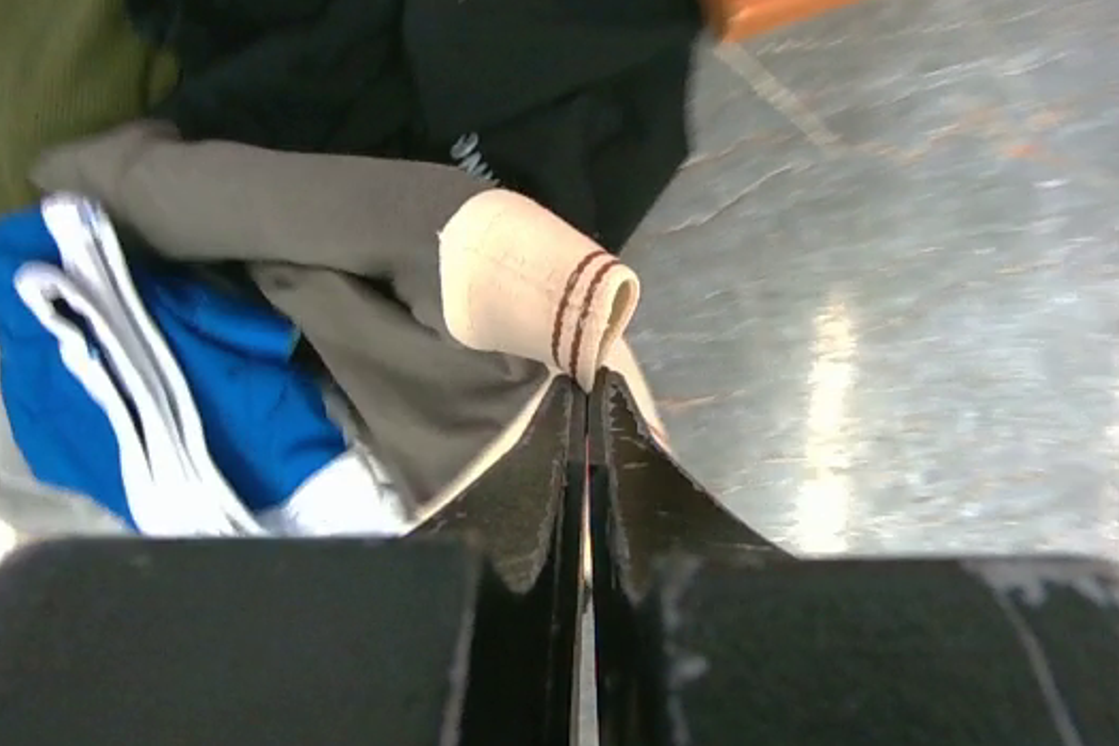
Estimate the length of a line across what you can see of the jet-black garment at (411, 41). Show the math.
Actual span ~ 20.8 cm
Endpoints: (129, 12), (687, 70)
Span in pixels = sqrt((687 - 129)**2 + (70 - 12)**2) = 561 px
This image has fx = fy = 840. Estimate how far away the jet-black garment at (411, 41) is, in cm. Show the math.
Distance = focal length * actual span / span in pixels = 840 * 20.8 / 561 = 31.1 cm
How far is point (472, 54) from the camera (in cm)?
31.3
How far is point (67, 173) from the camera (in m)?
0.244
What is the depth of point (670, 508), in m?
0.085
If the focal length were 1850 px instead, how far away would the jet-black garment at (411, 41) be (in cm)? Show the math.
Distance = focal length * actual span / span in pixels = 1850 * 20.8 / 561 = 68.6 cm
